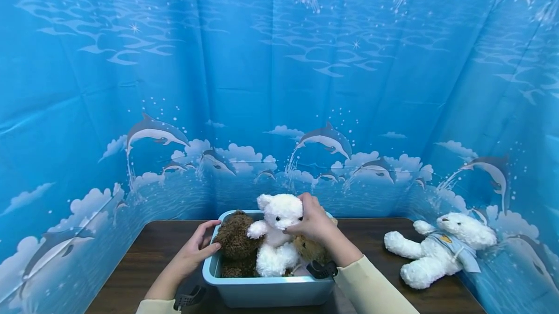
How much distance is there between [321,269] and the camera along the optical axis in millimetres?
437

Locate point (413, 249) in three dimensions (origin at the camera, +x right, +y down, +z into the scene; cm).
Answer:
(41.3, 32.0, 65.8)

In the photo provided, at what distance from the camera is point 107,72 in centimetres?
55.0

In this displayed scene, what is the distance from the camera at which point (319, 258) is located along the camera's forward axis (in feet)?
1.609

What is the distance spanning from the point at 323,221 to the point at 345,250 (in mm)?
76

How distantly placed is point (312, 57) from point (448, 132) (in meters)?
0.501

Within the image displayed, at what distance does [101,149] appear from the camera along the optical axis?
542 millimetres

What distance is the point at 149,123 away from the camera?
0.690 m

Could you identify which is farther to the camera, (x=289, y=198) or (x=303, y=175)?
(x=303, y=175)

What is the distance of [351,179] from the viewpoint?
0.792m

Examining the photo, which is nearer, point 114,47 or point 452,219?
point 114,47

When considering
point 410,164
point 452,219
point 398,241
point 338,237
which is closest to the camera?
point 338,237

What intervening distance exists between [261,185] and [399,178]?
0.501 m

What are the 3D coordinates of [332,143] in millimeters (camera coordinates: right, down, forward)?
(171, -51, 714)

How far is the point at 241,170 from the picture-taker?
78.6cm

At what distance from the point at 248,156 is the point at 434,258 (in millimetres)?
652

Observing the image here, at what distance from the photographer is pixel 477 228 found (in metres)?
0.573

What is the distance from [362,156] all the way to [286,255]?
0.431 meters

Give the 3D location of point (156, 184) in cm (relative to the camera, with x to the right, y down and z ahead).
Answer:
(-42.2, 10.7, 78.0)

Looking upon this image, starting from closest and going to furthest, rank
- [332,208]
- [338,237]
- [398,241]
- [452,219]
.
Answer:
[338,237], [452,219], [398,241], [332,208]

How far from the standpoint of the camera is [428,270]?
1.881 feet

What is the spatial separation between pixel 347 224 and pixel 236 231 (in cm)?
50.7

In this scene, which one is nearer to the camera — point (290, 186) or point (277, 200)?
point (277, 200)
